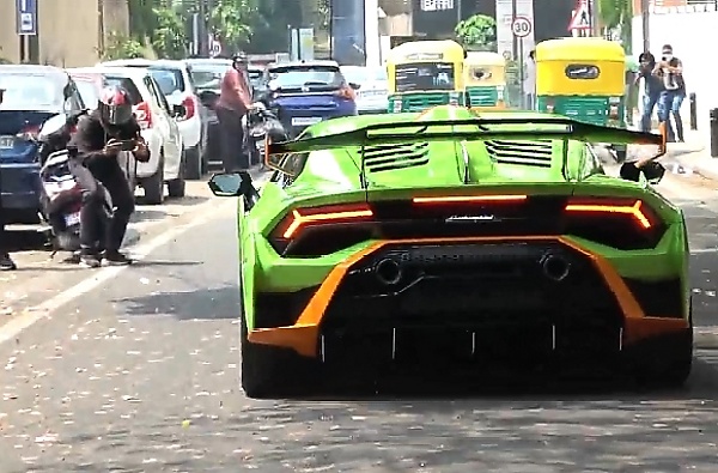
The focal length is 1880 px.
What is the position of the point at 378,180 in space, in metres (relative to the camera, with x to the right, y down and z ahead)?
(0.08, -0.24, 7.91)

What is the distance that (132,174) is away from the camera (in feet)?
61.4

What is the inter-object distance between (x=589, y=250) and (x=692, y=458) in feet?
3.76

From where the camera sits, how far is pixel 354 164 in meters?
8.29

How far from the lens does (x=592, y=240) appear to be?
25.5ft

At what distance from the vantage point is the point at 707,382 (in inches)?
337

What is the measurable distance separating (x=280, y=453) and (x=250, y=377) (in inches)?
51.1

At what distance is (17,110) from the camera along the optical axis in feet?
54.4

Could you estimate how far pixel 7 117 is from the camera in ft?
53.9

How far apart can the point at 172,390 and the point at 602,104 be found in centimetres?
2378

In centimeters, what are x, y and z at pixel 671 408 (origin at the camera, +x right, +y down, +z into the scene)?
(130, 72, 783)

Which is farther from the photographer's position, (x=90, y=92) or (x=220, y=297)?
(x=90, y=92)

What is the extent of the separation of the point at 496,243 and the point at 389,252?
439 millimetres

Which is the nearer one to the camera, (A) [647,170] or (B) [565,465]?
(B) [565,465]

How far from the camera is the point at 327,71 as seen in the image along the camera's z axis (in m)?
32.6

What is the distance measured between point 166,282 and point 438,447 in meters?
6.79

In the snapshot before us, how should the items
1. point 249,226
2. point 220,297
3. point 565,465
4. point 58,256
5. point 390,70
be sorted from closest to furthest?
point 565,465 < point 249,226 < point 220,297 < point 58,256 < point 390,70

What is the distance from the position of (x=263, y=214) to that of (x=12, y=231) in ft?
34.6

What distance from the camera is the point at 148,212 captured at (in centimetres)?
2080

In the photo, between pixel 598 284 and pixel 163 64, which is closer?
pixel 598 284

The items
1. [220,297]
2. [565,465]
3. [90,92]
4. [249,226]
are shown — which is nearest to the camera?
[565,465]

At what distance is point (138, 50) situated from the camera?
5584 cm

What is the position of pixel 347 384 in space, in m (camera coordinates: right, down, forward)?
(-0.05, 0.68, 8.61)
